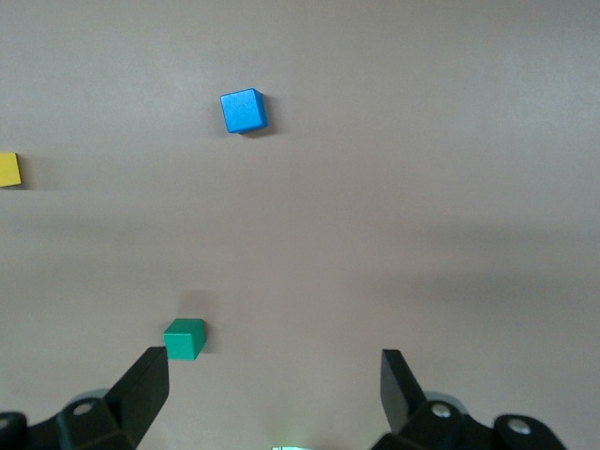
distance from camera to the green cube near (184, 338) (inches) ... 23
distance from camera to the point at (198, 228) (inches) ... 23
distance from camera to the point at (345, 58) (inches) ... 20
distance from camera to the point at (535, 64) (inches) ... 19
